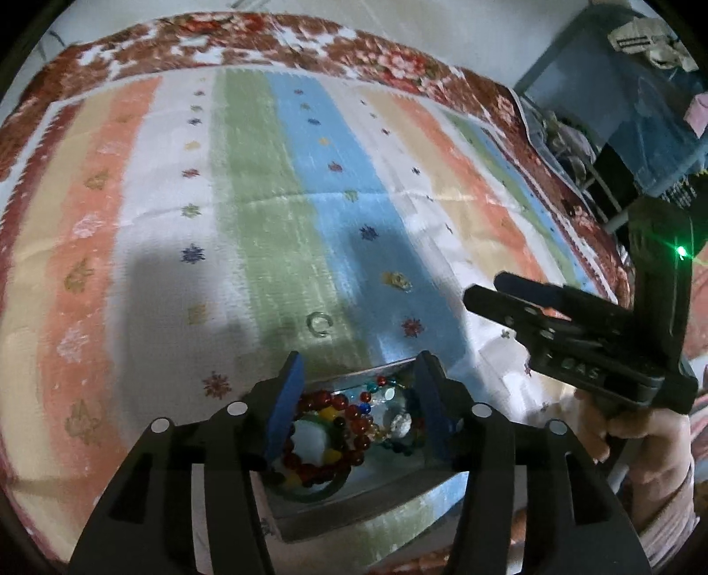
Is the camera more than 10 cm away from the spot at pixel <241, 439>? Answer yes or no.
No

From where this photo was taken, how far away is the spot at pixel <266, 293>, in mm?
230 mm

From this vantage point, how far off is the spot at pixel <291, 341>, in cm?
22.2 cm

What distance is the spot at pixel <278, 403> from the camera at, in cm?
8.4 cm

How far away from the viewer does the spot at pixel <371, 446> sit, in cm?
19.5 cm

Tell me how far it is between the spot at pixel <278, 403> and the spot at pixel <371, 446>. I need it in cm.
14.6 cm

